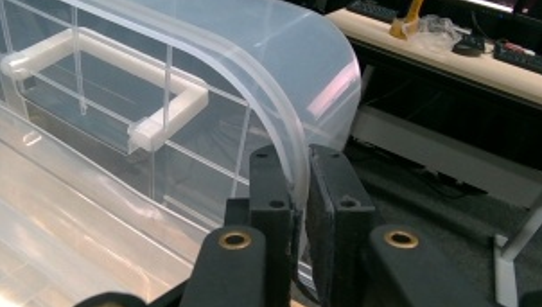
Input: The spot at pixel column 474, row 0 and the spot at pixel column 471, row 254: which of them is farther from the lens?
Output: The spot at pixel column 471, row 254
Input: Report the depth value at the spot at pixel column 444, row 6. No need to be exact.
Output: 1.2 metres
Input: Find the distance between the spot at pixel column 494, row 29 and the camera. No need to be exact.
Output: 1.3 metres
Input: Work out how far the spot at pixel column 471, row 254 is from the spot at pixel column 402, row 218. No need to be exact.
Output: 0.3 metres
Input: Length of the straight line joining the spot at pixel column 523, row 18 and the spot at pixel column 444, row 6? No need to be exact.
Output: 0.2 metres
